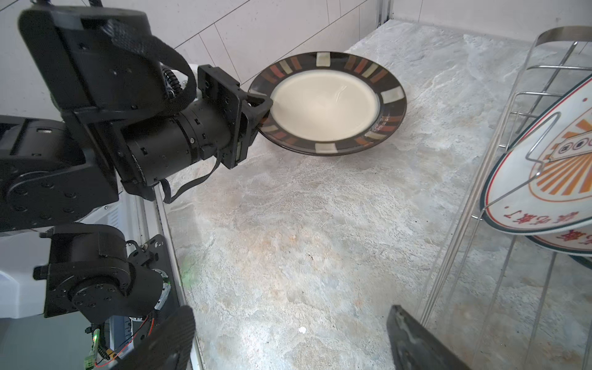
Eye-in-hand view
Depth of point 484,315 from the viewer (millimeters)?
around 210 mm

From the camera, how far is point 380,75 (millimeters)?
around 322 mm

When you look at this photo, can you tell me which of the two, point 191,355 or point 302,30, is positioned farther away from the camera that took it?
point 302,30

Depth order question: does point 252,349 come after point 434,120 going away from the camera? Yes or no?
no

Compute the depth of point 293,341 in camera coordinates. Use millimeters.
around 249 mm

